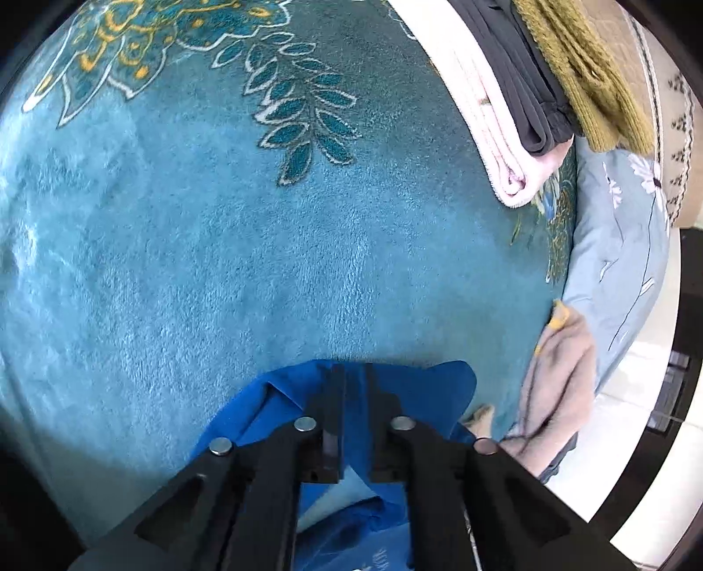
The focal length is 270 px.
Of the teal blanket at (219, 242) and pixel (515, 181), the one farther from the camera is pixel (515, 181).
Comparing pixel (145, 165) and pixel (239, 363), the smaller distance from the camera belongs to pixel (145, 165).
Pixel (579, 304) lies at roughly 38.6cm from the camera.
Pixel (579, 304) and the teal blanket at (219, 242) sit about 57.6cm from each other.
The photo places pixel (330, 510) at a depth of 17.8cm.
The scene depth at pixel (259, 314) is 12.2cm.
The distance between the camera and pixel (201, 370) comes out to 11.0cm.
